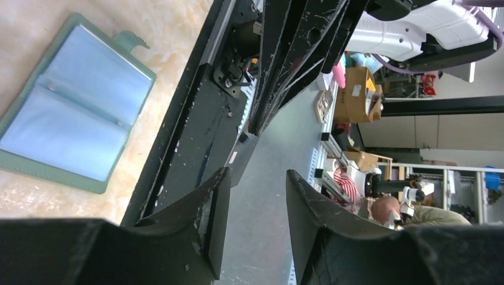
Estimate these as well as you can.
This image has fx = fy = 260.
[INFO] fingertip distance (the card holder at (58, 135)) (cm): 21
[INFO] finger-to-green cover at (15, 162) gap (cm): 22
